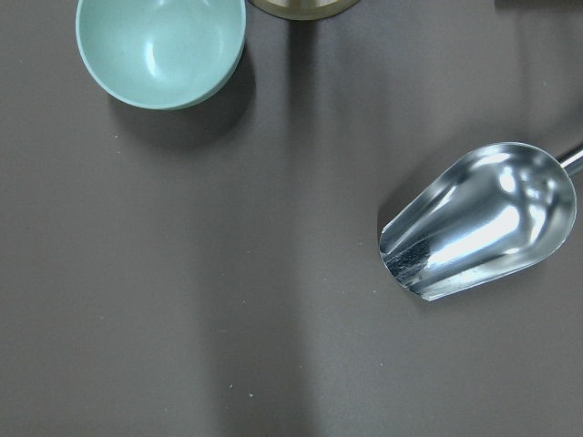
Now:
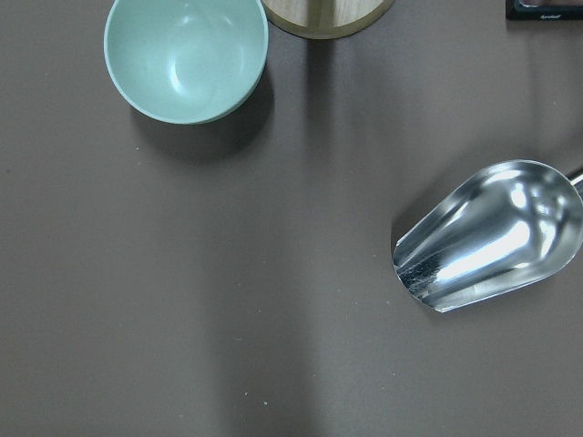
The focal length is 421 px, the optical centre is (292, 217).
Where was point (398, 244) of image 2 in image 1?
[384, 231]
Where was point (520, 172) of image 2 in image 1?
[509, 155]
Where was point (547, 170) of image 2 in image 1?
[536, 153]
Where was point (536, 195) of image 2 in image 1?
[526, 178]
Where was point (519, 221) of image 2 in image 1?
[508, 206]
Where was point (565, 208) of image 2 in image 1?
[555, 192]
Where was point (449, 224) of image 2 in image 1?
[436, 209]
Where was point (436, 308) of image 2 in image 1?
[424, 296]
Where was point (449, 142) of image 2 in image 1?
[436, 125]
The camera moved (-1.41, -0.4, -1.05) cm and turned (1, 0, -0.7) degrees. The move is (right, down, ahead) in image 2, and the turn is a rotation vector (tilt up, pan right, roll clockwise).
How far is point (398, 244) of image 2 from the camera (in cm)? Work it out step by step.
Same point in image 1: (384, 231)
Lens distortion: small
Corrected for the turn = (384, 231) rotated by (-1, 0, 0.7) degrees = (384, 239)
Shift in x = 384 − 398 = -14 px
Pixels from centre = 384 − 292 = 92 px
Depth = (focal length × move right − pixels from centre × move ahead) ÷ shift = (421 × (-1.41) − 92 × (-1.05)) ÷ (-14) = (-593.61 − (-96.6)) ÷ (-14) = -497.01 ÷ (-14) = 35.5 cm
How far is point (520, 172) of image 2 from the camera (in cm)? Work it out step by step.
Same point in image 1: (509, 155)
Lens distortion: small
Corrected for the turn = (509, 155) rotated by (-1, 0, 0.7) degrees = (509, 165)
Shift in x = 509 − 520 = -11 px
Pixels from centre = 509 − 292 = 217 px
Depth = (focal length × move right − pixels from centre × move ahead) ÷ shift = (421 × (-1.41) − 217 × (-1.05)) ÷ (-11) = (-593.61 − (-227.85)) ÷ (-11) = -365.76 ÷ (-11) = 33.3 cm
